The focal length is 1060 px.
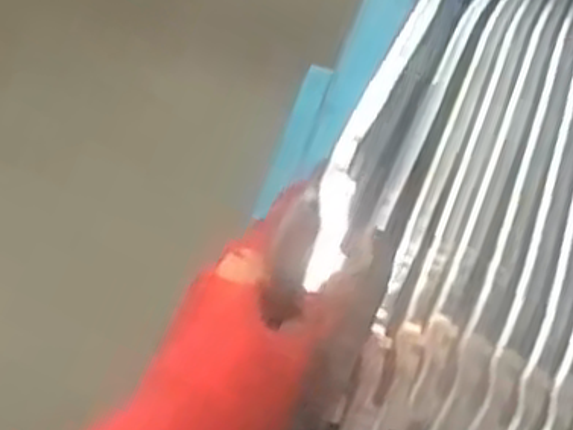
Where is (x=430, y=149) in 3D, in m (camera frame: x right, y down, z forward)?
(0.070, -0.032, 0.513)

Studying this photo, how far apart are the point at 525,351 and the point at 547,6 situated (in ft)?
0.872

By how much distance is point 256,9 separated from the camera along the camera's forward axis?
2372 mm

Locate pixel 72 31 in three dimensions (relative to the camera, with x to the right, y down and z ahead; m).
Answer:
(-0.439, -0.380, 2.236)

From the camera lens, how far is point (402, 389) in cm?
44.9

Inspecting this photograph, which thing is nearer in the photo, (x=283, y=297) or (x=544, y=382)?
(x=283, y=297)

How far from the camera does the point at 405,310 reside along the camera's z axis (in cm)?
45.1

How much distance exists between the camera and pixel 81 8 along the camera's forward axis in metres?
2.230

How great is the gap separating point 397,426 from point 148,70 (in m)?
1.971

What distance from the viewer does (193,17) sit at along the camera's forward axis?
7.647 ft

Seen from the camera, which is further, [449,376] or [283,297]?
[449,376]

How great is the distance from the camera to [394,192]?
0.497m

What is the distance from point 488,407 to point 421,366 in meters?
0.033

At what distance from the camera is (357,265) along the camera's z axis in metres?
0.402

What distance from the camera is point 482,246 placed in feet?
1.542

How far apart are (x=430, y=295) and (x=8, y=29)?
187.0cm

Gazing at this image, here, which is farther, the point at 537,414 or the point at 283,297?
the point at 537,414

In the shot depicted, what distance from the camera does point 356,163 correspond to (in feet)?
1.413

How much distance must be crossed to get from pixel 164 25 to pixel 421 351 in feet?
6.409

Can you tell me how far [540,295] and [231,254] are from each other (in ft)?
0.472

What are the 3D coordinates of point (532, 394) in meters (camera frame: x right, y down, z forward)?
(0.104, 0.076, 0.445)
